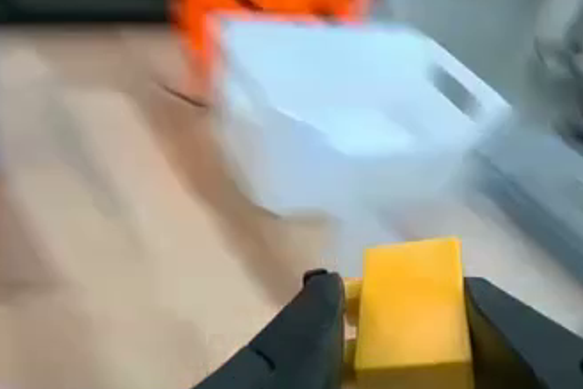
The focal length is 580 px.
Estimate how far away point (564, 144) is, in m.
0.404
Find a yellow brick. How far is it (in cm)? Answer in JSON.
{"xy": [413, 345], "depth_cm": 9.3}
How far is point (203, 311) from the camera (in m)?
0.313
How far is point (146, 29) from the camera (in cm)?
54.9
